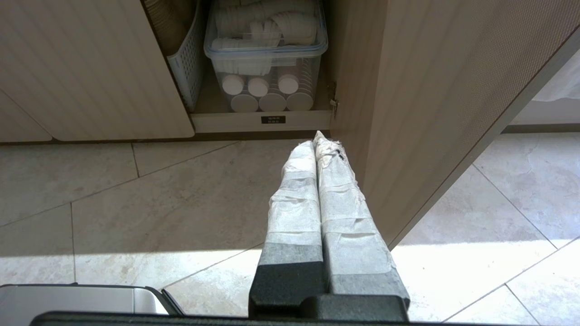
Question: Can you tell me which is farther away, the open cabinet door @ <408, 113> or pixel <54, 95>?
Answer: Farther: pixel <54, 95>

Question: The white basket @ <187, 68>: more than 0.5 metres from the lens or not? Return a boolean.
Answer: True

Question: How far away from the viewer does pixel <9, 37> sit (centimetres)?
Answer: Around 58.9 centimetres.

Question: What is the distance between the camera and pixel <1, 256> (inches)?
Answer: Maybe 28.5 inches.

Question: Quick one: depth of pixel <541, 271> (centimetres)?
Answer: It's 70.6 centimetres away.

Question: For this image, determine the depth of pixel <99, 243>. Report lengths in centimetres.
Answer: 74.3 centimetres, roughly.

